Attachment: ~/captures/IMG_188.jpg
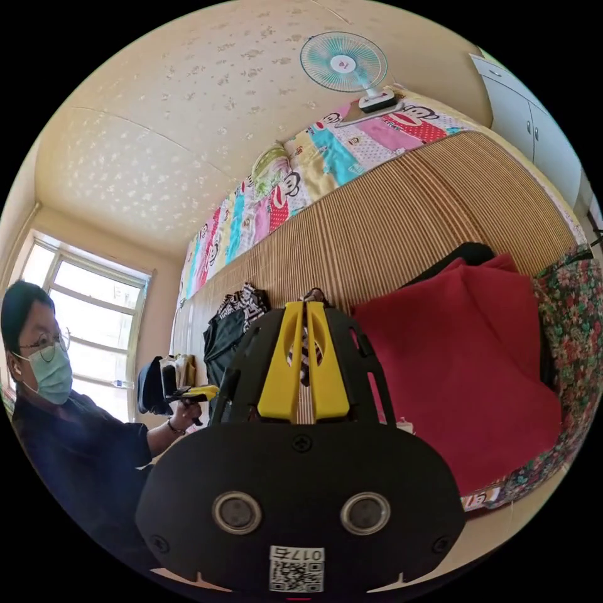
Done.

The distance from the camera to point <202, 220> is 1370 millimetres.
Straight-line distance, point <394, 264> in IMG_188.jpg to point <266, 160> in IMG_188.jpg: 937 millimetres.
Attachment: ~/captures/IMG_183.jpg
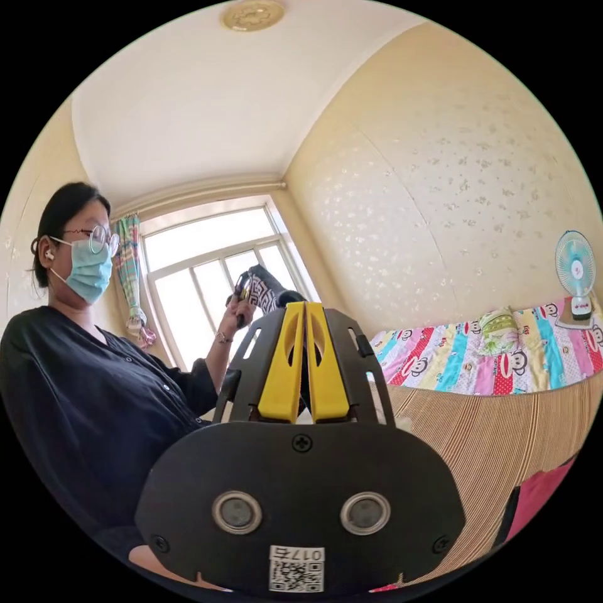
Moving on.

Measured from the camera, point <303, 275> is 2348 millimetres away.
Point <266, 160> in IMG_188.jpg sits 761 millimetres from the camera.
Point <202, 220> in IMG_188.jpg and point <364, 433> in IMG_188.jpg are 1842 millimetres apart.
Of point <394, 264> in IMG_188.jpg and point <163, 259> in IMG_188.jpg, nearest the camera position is point <394, 264> in IMG_188.jpg.
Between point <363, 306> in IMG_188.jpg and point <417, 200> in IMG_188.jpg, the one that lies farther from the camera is point <417, 200> in IMG_188.jpg.
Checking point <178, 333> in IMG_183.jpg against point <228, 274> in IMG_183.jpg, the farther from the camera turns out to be point <228, 274> in IMG_183.jpg.
